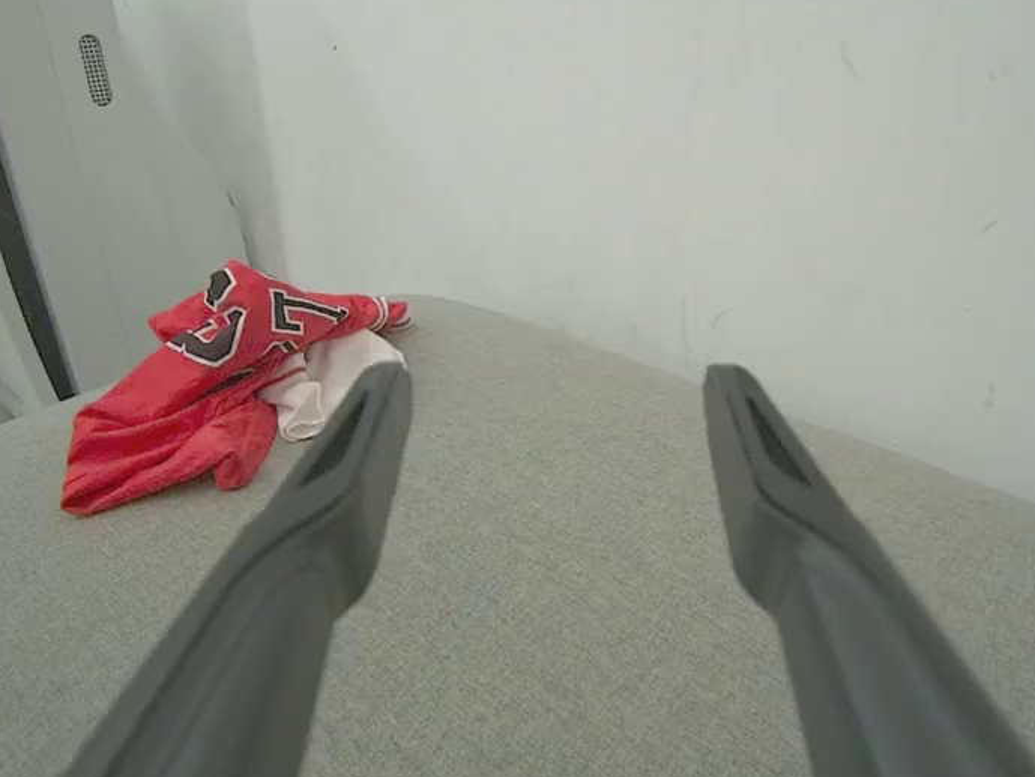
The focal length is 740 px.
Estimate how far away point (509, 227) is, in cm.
82.7
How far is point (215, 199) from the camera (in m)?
1.144
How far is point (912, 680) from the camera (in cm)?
6.6
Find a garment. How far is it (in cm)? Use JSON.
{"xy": [181, 423], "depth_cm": 43.2}
